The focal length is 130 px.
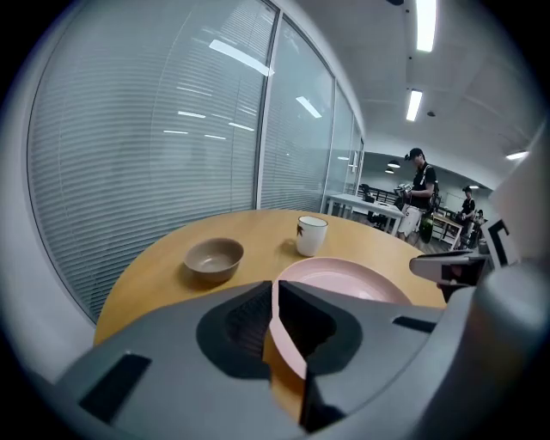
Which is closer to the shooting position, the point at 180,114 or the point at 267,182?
the point at 180,114

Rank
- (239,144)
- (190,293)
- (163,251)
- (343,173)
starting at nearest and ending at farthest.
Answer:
1. (190,293)
2. (163,251)
3. (239,144)
4. (343,173)

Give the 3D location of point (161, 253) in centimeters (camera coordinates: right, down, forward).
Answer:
(-29.9, 8.8, 26.6)

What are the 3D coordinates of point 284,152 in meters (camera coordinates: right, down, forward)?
(0.057, -0.485, 0.878)

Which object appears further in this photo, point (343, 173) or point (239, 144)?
point (343, 173)

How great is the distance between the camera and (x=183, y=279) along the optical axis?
210 mm

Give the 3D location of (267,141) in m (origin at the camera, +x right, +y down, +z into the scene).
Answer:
(-0.053, -0.490, 0.740)

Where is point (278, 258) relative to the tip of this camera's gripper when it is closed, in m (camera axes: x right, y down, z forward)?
(-0.003, 0.046, 0.211)

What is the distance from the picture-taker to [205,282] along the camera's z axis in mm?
217

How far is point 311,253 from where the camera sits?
336mm

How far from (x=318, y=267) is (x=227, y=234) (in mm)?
299

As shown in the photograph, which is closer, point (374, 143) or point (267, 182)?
point (267, 182)

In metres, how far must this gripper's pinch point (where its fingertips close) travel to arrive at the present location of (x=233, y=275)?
0.178

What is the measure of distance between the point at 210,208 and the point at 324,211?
1.594 metres

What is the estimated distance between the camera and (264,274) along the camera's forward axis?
10.27 inches

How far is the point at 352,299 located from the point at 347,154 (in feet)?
8.716

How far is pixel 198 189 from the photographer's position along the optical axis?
0.535 meters

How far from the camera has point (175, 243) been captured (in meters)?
0.317

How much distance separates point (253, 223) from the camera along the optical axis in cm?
52.6

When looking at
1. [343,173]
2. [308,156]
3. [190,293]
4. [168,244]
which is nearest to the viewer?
[190,293]

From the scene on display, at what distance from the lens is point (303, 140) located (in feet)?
3.271

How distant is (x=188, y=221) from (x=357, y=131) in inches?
143.80

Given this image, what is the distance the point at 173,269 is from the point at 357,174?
426.0cm

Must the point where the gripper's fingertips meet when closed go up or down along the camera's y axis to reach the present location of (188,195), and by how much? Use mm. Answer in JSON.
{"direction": "up", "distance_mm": 160}

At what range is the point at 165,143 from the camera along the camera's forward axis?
368 mm

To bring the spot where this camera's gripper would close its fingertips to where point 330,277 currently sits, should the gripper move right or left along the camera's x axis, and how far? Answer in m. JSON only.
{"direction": "right", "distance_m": 0.112}

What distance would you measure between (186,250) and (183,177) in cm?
35.0
